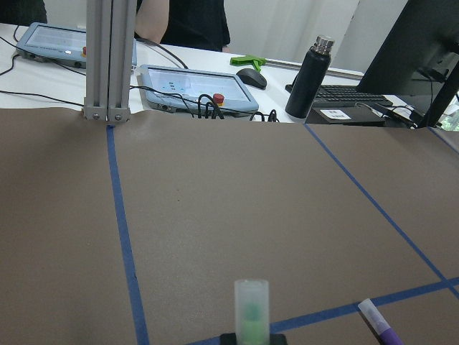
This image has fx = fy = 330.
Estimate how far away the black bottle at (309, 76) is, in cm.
87.5
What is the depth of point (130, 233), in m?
0.38
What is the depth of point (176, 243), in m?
0.38
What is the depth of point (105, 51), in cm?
46.3
